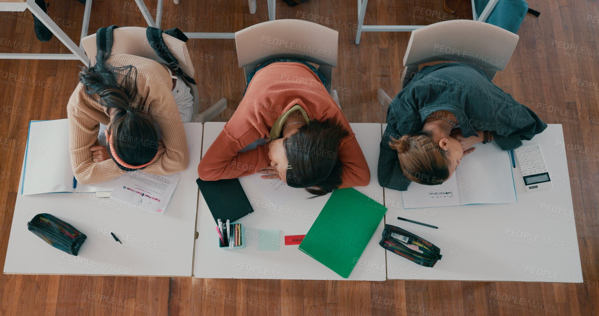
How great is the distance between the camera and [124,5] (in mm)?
2688

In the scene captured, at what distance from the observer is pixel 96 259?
150 centimetres

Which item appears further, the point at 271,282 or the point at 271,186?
the point at 271,282

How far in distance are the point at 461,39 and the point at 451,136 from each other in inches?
17.2

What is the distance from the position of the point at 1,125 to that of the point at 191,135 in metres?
1.70

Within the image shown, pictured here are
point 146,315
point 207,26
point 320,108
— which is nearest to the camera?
point 320,108

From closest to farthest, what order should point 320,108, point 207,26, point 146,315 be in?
point 320,108 → point 146,315 → point 207,26

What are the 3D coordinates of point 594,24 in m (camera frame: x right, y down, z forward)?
(2.17, -0.98, 2.62)

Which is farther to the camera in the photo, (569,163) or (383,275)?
(569,163)

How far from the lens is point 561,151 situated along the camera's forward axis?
5.16ft

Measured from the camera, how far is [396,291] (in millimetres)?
2178

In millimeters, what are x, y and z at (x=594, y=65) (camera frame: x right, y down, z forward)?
(2109, -659, 2537)

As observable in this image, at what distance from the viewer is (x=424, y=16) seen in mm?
2660

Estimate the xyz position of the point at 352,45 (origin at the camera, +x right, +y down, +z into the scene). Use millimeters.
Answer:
(383, -820, 2588)

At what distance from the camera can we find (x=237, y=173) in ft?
5.11

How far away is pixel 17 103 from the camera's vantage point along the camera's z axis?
8.05 ft

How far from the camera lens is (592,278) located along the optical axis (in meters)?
2.16

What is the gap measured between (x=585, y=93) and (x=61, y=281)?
3671mm

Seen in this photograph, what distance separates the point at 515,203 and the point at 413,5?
1774 millimetres

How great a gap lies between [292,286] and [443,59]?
1.53 meters

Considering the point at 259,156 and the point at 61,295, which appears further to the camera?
the point at 61,295

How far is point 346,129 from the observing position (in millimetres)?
1472

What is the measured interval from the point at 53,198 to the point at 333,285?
5.10ft
